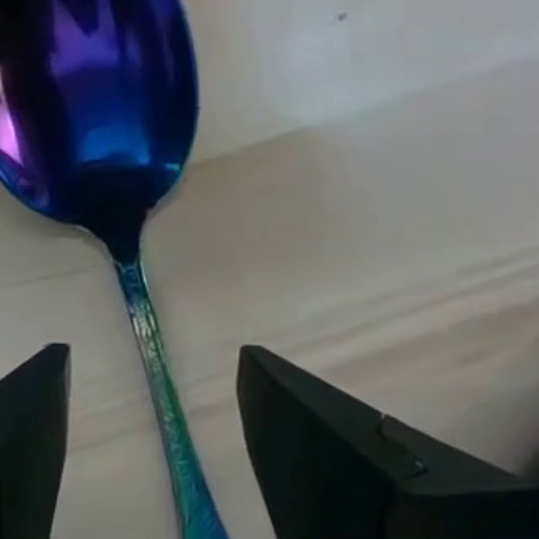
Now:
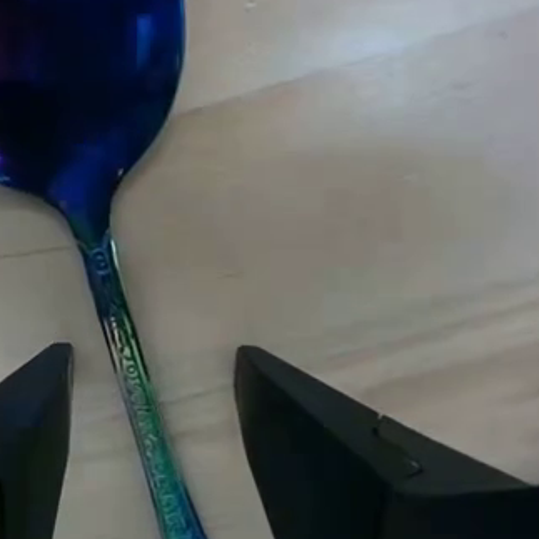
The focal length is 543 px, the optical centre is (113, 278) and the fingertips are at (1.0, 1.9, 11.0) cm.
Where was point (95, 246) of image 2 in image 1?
[128, 264]
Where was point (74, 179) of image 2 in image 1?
[110, 210]
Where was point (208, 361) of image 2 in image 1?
[218, 350]
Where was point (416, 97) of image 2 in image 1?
[375, 145]
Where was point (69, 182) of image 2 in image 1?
[106, 213]
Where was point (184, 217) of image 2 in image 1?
[200, 239]
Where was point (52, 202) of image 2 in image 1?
[91, 229]
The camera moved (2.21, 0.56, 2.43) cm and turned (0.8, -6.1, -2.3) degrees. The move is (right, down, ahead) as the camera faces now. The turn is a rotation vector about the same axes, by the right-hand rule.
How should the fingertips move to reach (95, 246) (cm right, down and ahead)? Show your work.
Same point in image 1: (128, 264)
Lens distortion: small
Without the rotation = (128, 264) rotated by (-0.8, 6.1, 2.3) degrees = (187, 273)
Disparity in x = 187 − 95 = 92 px
Pixels from centre = 187 − 113 = 74 px
Depth = (focal length × move right − pixels from centre × move ahead) / disparity = (543 × 2.21 − 74 × 2.43) / 92 = (1200.03 − 179.82) / 92 = 1020.21 / 92 = 11.1 cm
Right of the camera = (x − centre x) × depth / focal length = (95 − 113) × 11.1 / 543 = -0.4 cm
Down from the camera = (y − centre y) × depth / focal length = (246 − 278) × 11.1 / 543 = -0.7 cm
Offset = (right, down, depth) − fingertips = (-0.4, -0.7, 11.1) − (1.0, 1.9, 11.0) = (-1.4, -2.6, 0.1) cm
Between the fingers? no
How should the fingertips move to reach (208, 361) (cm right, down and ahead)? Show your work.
Same point in image 1: (218, 350)
Lens distortion: small
Without the rotation = (218, 350) rotated by (-0.8, 6.1, 2.3) degrees = (276, 365)
Disparity in x = 276 − 208 = 68 px
Pixels from centre = 276 − 113 = 163 px
Depth = (focal length × move right − pixels from centre × move ahead) / disparity = (543 × 2.21 − 163 × 2.43) / 68 = (1200.03 − 396.09) / 68 = 803.94 / 68 = 11.8 cm
Right of the camera = (x − centre x) × depth / focal length = (208 − 113) × 11.8 / 543 = 2.1 cm
Down from the camera = (y − centre y) × depth / focal length = (361 − 278) × 11.8 / 543 = 1.8 cm
Offset = (right, down, depth) − fingertips = (2.1, 1.8, 11.8) − (1.0, 1.9, 11.0) = (1.1, -0.1, 0.8) cm
Between the fingers? maybe
